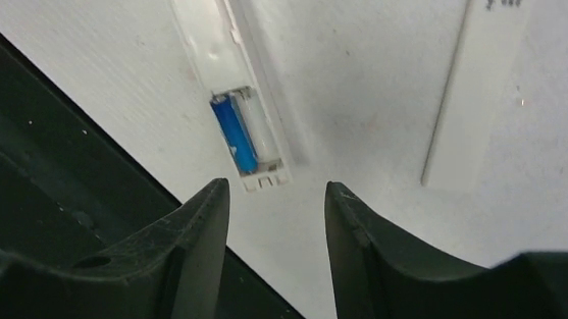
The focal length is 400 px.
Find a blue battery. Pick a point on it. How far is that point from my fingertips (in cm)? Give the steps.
Where the fingertips would meet: pixel (275, 188), depth ≈ 14.9 cm
Blue battery: pixel (241, 148), depth ≈ 21.1 cm
Ahead = object depth − fingertip depth = 21.1 − 14.9 = 6.2 cm
Right of the fingertips ≈ -1.9 cm
Down from the fingertips ≈ -1.3 cm
Distance = √(ahead² + right² + down²) = √(6.2² + (-1.9)² + (-1.3)²) = 6.6 cm
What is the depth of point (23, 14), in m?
0.215
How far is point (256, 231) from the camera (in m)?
0.261
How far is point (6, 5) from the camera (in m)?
0.214
